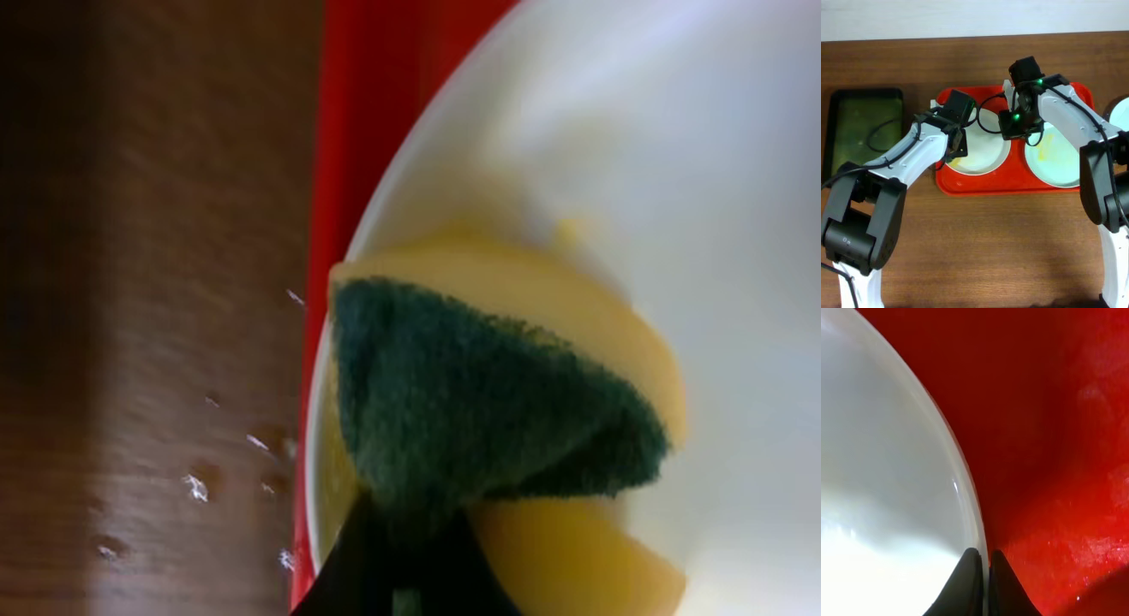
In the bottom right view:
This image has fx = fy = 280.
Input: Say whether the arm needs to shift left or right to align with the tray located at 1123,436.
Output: Right for the tray located at 1123,436.
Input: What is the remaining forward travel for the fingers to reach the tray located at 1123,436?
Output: Around 0.007 m forward.
